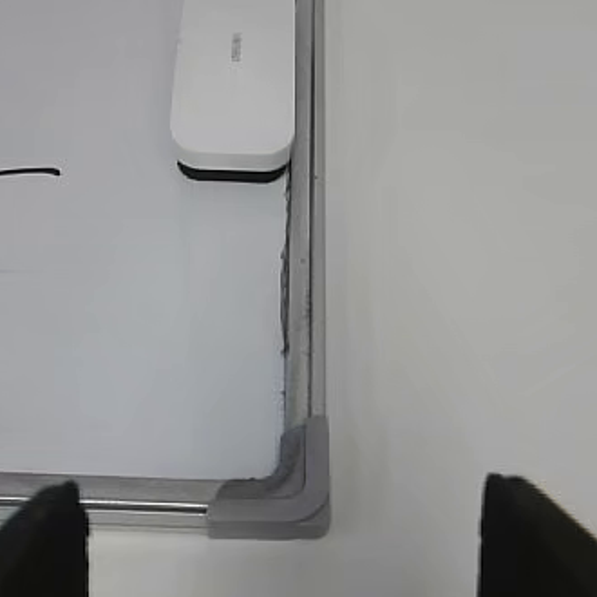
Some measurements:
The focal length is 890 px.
Query: Quick one: is the eraser seen at (234, 78) leftward of the tool tip?
Result: Yep
Query: How far in the gripper's pointing direction does the eraser seen at (234, 78) lie beyond the fingertips in cm?
Result: 37.1 cm
